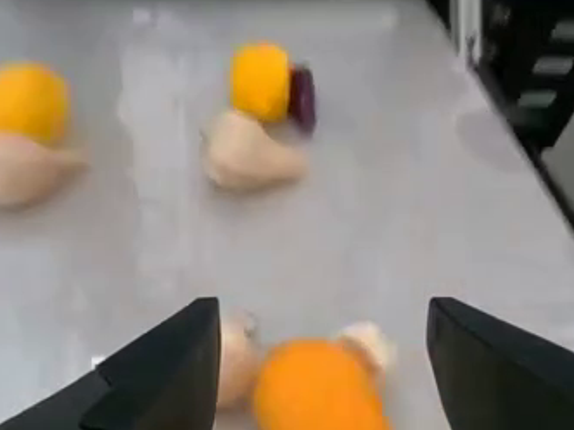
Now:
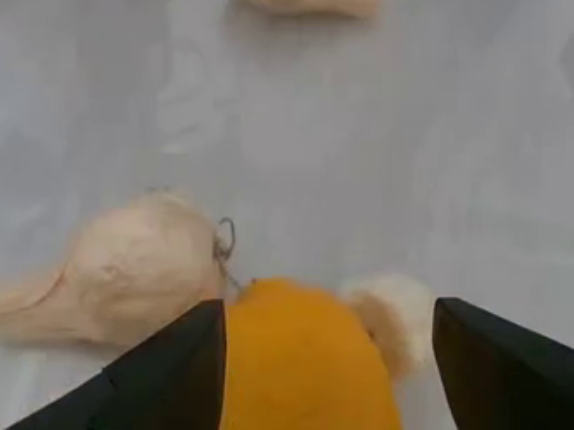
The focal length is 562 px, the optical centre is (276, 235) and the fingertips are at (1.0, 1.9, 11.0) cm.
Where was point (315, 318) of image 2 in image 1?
[316, 360]
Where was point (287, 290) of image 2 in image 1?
[295, 345]
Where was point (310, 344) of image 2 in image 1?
[313, 375]
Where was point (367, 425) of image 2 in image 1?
[364, 426]
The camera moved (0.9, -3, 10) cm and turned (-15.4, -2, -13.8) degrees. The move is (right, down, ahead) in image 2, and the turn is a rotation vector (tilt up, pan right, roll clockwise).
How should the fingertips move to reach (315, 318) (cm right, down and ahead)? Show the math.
Same point in image 1: (316, 360)
Lens distortion: small
Without the rotation = (316, 360) rotated by (15.4, 2, 13.8) degrees = (322, 217)
Disparity in y = 217 − 318 = -101 px
Pixels from centre = 217 − 235 = -18 px
Depth = (focal length × move down − pixels from centre × move ahead) ÷ disparity = (562 × (-3) − (-18) × 10) ÷ (-101) = (-1686 − (-180)) ÷ (-101) = -1506 ÷ (-101) = 14.9 cm
Right of the camera = (x − centre x) × depth ÷ focal length = (315 − 276) × 14.9 ÷ 562 = 1.0 cm
Down from the camera = (y − centre y) × depth ÷ focal length = (318 − 235) × 14.9 ÷ 562 = 2.2 cm
From the fingertips = (right, down, depth) − fingertips = (1.0, 2.2, 14.9) − (1.0, 1.9, 11.0) = (0.0, 0.3, 3.9) cm
Between the fingers? no
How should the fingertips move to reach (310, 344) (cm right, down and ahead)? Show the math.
Same point in image 1: (313, 375)
Lens distortion: small
Without the rotation = (313, 375) rotated by (15.4, 2, 13.8) degrees = (316, 230)
Disparity in y = 230 − 344 = -114 px
Pixels from centre = 230 − 235 = -5 px
Depth = (focal length × move down − pixels from centre × move ahead) ÷ disparity = (562 × (-3) − (-5) × 10) ÷ (-114) = (-1686 − (-50)) ÷ (-114) = -1636 ÷ (-114) = 14.4 cm
Right of the camera = (x − centre x) × depth ÷ focal length = (310 − 276) × 14.4 ÷ 562 = 0.9 cm
Down from the camera = (y − centre y) × depth ÷ focal length = (344 − 235) × 14.4 ÷ 562 = 2.8 cm
From the fingertips = (right, down, depth) − fingertips = (0.9, 2.8, 14.4) − (1.0, 1.9, 11.0) = (-0.1, 0.9, 3.4) cm
Between the fingers? no
